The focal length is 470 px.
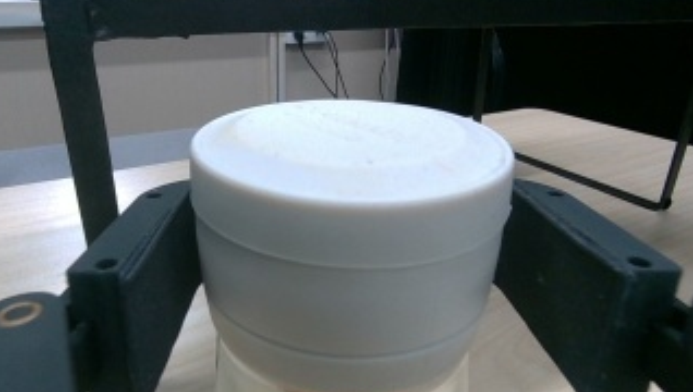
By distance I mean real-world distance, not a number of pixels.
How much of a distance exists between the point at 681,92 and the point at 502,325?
102.2 cm

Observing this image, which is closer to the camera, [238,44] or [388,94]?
[238,44]

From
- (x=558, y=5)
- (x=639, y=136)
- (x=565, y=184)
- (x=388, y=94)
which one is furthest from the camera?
(x=388, y=94)

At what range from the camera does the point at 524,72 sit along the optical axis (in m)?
1.288

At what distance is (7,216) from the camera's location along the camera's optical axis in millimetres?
324

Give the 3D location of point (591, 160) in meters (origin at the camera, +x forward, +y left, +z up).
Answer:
(0.502, -0.250, 0.038)

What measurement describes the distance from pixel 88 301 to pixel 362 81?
171.0cm

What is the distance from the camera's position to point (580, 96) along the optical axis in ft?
3.875

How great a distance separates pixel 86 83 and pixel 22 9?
4.121ft

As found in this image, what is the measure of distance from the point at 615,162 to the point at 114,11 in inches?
19.75

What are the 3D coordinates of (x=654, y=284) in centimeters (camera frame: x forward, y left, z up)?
(6.9, -4.2, -1.2)

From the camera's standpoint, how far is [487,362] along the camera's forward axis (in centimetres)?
22.4

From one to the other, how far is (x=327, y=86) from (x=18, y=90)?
940 millimetres

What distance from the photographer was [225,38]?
1.382 metres

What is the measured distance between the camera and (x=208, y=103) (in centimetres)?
142.7

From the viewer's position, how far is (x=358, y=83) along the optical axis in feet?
5.604

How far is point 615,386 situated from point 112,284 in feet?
0.243

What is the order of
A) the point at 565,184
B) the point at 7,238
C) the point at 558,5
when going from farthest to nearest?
the point at 565,184 > the point at 7,238 > the point at 558,5

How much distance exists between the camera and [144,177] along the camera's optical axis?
15.88 inches

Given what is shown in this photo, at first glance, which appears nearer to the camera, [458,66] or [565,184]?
[565,184]

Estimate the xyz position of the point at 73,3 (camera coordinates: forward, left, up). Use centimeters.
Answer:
(12.7, 7.9, 5.6)

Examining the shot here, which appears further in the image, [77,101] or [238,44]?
[238,44]

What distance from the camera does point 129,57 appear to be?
1.257 m
